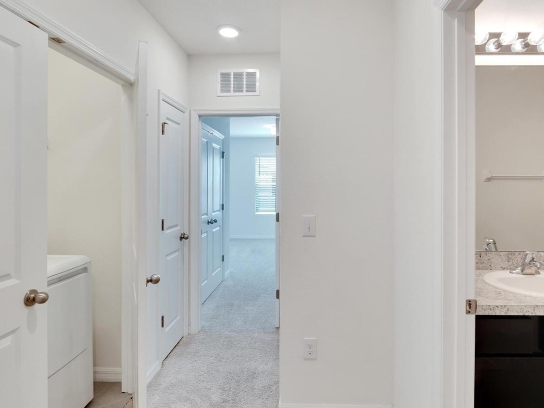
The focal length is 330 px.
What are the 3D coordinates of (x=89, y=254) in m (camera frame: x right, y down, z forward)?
(-1.25, 0.34, 2.43)

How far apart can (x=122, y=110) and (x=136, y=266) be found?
1136 mm

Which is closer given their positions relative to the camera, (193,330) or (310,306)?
(310,306)

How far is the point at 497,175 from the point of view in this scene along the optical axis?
170 centimetres

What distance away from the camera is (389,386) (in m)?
1.93

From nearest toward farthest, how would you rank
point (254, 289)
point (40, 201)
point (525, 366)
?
point (525, 366), point (40, 201), point (254, 289)

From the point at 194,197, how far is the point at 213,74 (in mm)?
1165

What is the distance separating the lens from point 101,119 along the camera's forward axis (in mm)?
2361

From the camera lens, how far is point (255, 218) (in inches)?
345

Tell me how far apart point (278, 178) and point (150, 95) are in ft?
3.78

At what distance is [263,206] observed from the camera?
8.73 metres

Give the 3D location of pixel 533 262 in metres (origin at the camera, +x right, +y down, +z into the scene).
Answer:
(1.37, 0.30, 1.59)

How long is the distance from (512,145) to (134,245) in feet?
6.95

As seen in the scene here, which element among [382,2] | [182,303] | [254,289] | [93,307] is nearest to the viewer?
[382,2]

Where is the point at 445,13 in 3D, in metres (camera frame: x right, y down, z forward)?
(0.67, -0.74, 1.17)

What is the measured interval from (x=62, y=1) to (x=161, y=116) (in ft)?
3.42

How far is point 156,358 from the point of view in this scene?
8.48ft

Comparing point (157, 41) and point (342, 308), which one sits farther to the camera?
point (157, 41)

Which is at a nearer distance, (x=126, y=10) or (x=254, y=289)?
(x=126, y=10)

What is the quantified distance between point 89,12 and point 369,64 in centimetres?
155

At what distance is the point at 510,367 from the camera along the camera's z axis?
1.27 meters

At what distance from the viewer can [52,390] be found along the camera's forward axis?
193 centimetres

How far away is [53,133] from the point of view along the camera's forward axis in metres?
2.41
